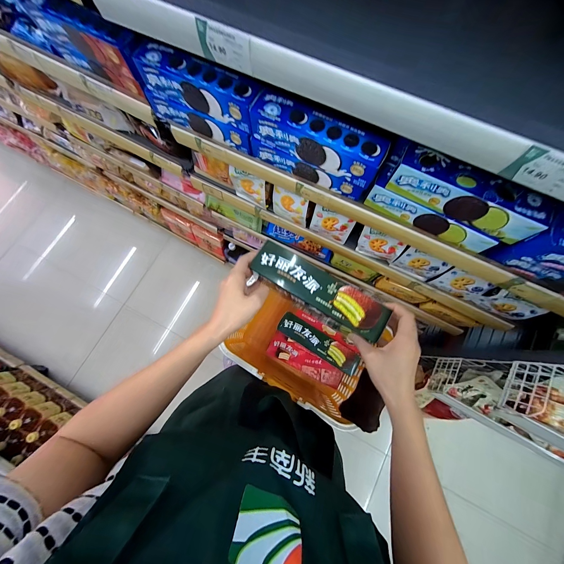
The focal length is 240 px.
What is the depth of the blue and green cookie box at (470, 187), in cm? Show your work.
Edges: (398, 164), (546, 229)
Real size ≈ 23.8 cm
Size in pixels = sqrt((546 - 398)^2 + (229 - 164)^2) = 162 px
Distance from the camera = focal length * real size / size in pixels = 240 * 23.8 / 162 = 35.3 cm
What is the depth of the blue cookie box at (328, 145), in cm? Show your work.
Edges: (249, 116), (378, 171)
Real size ≈ 22.1 cm
Size in pixels = sqrt((378 - 249)^2 + (171 - 116)^2) = 140 px
Distance from the camera = focal length * real size / size in pixels = 240 * 22.1 / 140 = 37.9 cm
